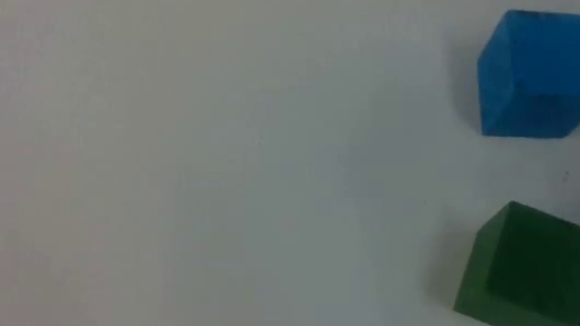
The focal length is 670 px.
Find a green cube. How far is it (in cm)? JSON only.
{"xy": [526, 284], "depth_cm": 31.4}
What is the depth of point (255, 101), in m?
0.378
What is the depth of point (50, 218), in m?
0.344
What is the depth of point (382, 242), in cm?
36.3
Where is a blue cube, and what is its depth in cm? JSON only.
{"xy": [541, 69], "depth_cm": 34.9}
